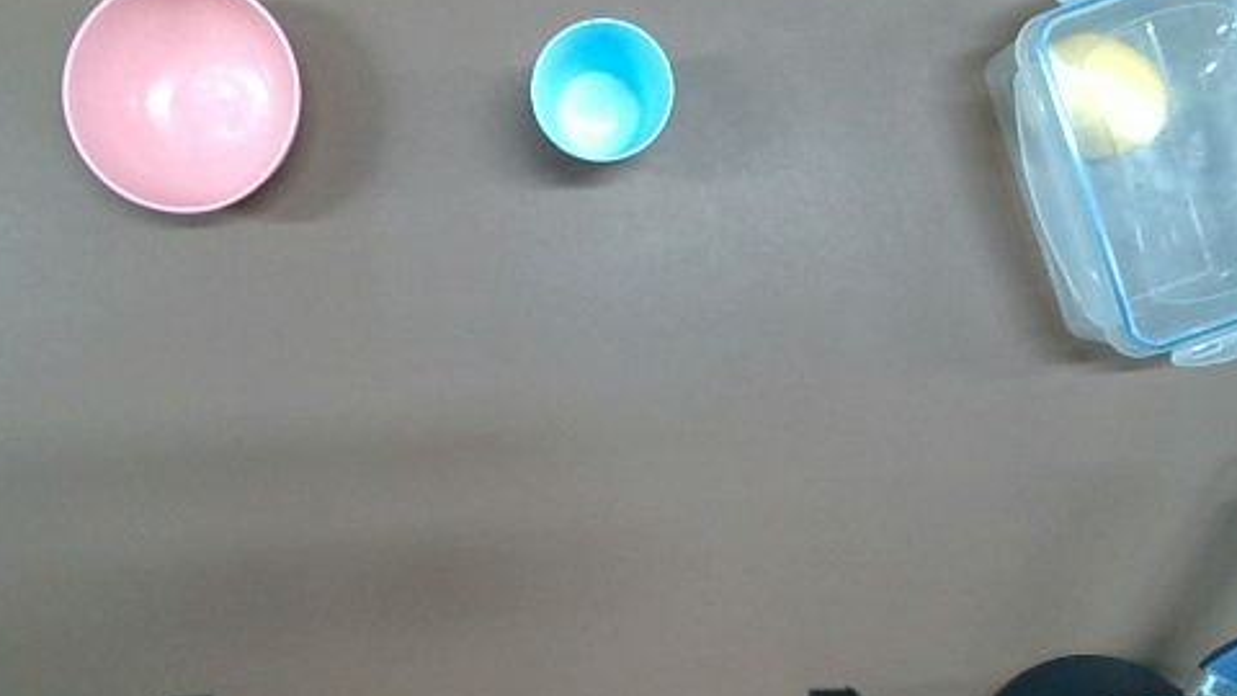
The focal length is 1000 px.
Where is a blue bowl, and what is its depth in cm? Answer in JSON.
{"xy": [604, 81], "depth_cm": 60.3}
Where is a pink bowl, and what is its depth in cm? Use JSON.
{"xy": [179, 78], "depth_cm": 59.7}
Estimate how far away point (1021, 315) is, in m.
0.625
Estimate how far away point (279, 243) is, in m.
0.619
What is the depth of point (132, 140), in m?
0.589
